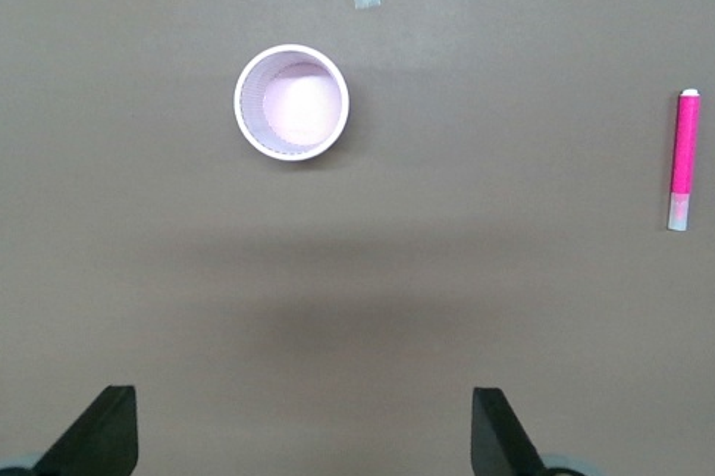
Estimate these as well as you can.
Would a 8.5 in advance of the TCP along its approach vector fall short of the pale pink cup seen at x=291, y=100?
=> yes
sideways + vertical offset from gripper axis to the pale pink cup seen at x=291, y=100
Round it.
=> 4 cm to the left / 11 cm up
